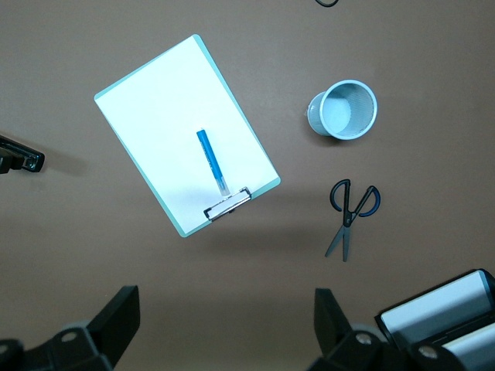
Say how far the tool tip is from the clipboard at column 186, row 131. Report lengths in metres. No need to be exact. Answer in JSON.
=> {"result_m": 0.43}
